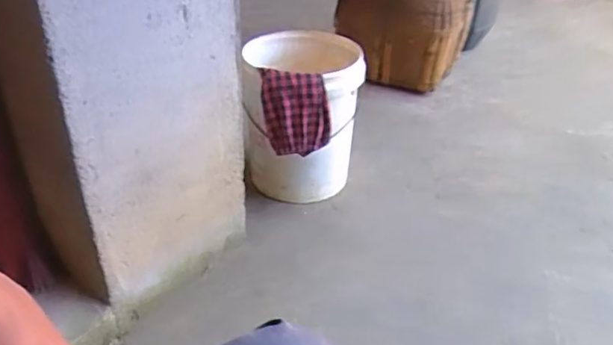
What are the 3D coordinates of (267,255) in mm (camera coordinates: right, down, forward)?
(-93, 196, 1260)

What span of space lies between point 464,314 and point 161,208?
0.645 metres

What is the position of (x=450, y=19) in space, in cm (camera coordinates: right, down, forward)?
(50.9, -54.3, 192.0)

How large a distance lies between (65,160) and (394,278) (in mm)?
714

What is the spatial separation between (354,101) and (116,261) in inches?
26.83

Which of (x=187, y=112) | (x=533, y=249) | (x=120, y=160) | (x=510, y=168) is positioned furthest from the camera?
(x=510, y=168)

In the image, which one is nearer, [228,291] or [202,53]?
[202,53]

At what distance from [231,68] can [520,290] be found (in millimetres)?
770

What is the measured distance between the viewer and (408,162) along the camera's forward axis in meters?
1.550

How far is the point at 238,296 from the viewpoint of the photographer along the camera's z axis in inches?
45.21

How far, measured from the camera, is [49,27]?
694 mm

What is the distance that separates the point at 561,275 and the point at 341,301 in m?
0.498

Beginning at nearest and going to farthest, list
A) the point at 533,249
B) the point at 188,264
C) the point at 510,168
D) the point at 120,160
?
1. the point at 120,160
2. the point at 188,264
3. the point at 533,249
4. the point at 510,168

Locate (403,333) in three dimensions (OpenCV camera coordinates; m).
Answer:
(0.192, 0.320, 1.061)

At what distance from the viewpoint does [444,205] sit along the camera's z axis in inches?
55.61

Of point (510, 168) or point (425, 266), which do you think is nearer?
point (425, 266)

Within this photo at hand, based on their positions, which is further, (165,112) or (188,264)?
(188,264)

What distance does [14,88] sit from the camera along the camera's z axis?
0.791 metres

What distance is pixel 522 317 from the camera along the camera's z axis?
1.098 metres

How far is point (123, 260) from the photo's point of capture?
0.951 metres

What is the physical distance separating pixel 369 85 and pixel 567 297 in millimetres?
1135

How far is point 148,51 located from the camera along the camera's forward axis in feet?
2.765

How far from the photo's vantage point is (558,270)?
47.77 inches
